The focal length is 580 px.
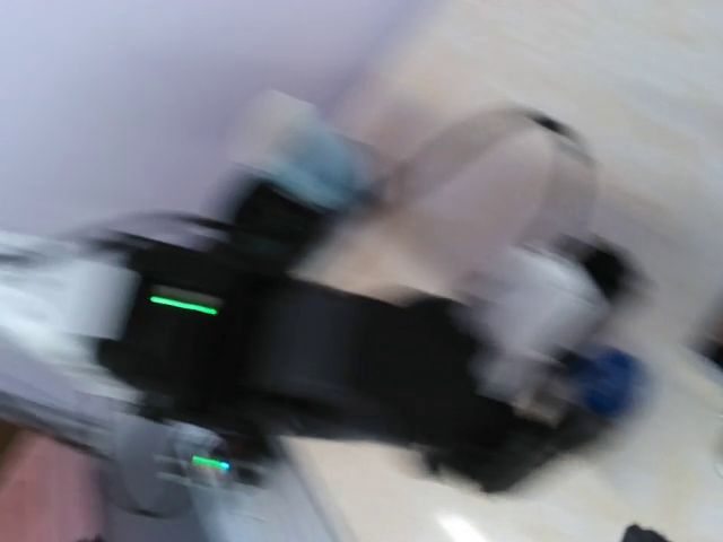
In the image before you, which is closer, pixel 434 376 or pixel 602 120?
pixel 434 376

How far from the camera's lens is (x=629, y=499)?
1.085 feet

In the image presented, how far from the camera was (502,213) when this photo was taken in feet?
1.624

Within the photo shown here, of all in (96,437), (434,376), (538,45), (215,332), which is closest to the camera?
(434,376)

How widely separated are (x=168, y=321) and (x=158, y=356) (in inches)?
0.64

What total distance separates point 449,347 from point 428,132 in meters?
0.434

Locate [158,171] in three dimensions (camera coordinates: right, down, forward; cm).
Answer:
(-23.9, -12.2, 67.3)

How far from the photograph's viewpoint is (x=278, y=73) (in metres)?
0.675

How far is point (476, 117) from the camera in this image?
565 millimetres

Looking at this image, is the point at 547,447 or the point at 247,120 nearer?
the point at 547,447

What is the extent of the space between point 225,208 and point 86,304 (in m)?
0.402

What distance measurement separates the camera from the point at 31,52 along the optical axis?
0.539 metres

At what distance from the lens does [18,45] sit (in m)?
0.530

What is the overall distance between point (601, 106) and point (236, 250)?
35.8 cm

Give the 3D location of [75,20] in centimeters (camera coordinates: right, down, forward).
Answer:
(-29.6, -26.4, 54.4)

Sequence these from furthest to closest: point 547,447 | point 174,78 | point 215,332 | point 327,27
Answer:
point 327,27 > point 174,78 > point 547,447 > point 215,332

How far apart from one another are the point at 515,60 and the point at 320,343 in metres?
0.471

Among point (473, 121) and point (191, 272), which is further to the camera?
point (473, 121)

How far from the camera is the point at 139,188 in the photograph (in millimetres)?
674

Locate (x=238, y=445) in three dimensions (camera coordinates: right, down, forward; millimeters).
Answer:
(-122, 182, 581)

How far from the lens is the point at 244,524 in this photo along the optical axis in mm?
540

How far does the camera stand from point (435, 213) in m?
0.549

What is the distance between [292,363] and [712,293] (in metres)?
0.298
